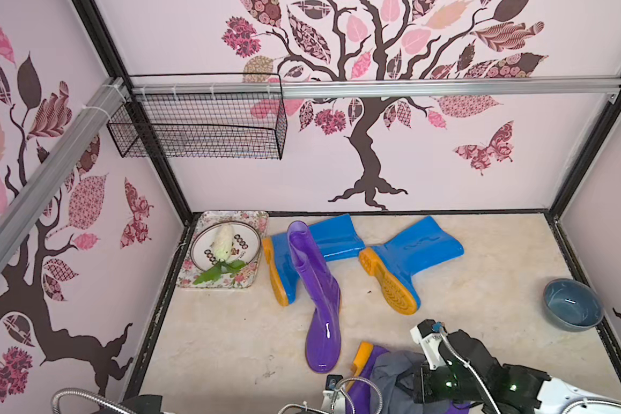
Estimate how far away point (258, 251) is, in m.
1.107
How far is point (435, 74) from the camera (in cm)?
94.5
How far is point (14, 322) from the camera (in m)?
0.644
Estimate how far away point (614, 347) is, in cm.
99.9
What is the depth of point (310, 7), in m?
0.822
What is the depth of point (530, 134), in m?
1.101
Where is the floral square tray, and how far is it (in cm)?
(223, 250), 108.3 cm
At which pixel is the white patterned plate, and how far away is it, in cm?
(246, 244), 113.9 cm
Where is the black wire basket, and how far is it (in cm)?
(208, 111), 94.8 cm
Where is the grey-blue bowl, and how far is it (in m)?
(569, 305), 1.005 m
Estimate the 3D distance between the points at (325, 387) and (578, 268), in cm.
86.3
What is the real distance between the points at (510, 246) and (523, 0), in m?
0.629
